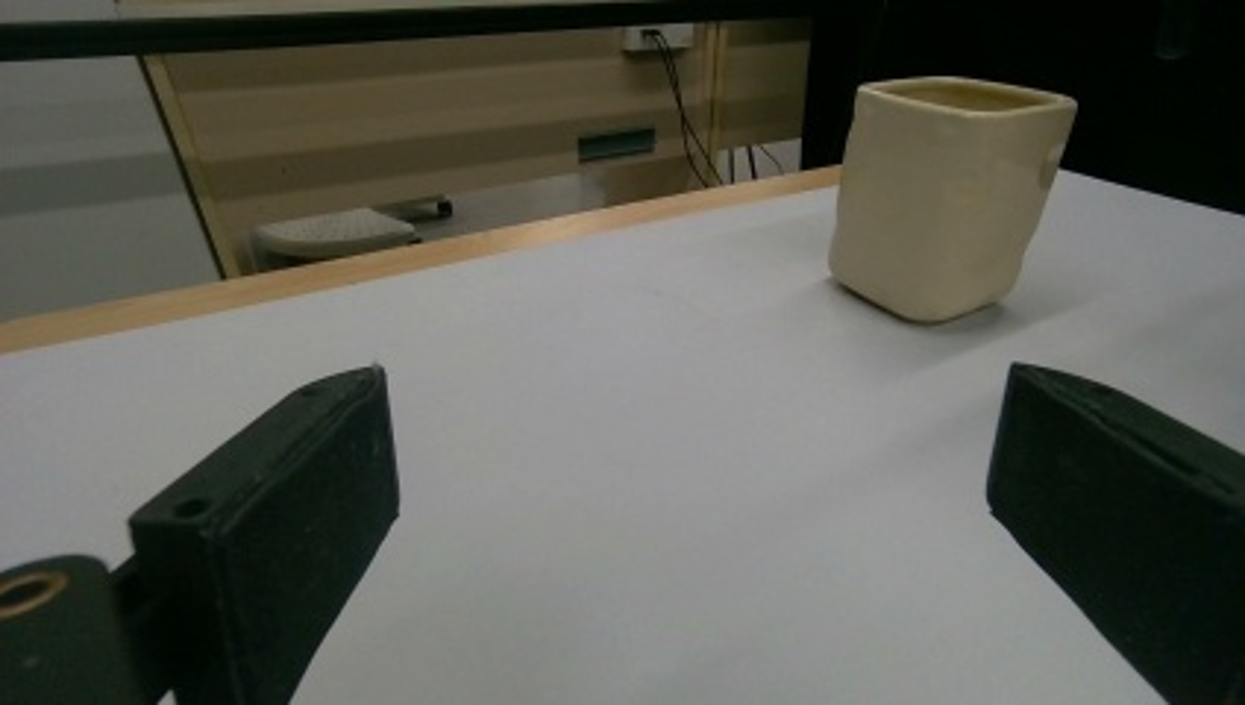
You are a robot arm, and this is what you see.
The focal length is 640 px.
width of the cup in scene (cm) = 10
